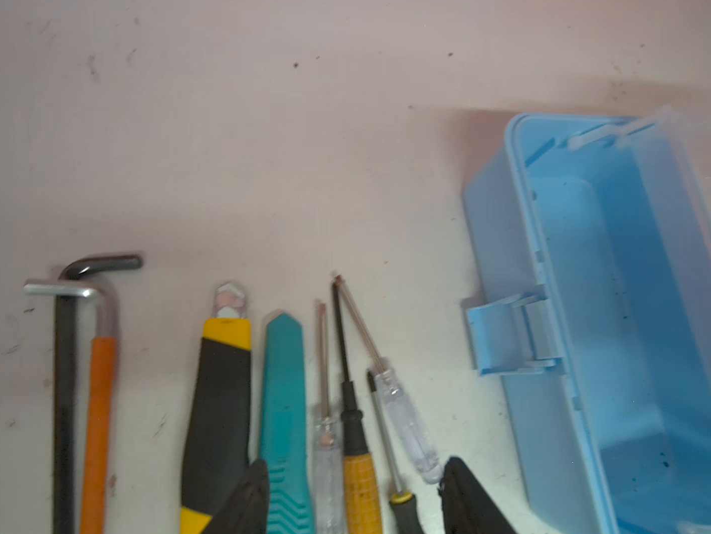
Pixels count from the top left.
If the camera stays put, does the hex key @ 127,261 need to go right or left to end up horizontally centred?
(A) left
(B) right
B
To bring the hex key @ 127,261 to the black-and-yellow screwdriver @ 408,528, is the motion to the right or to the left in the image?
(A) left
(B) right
B
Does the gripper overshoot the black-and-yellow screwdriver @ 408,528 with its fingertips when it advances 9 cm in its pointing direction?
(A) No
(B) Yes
B
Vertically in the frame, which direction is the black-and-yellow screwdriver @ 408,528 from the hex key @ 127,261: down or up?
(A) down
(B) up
A
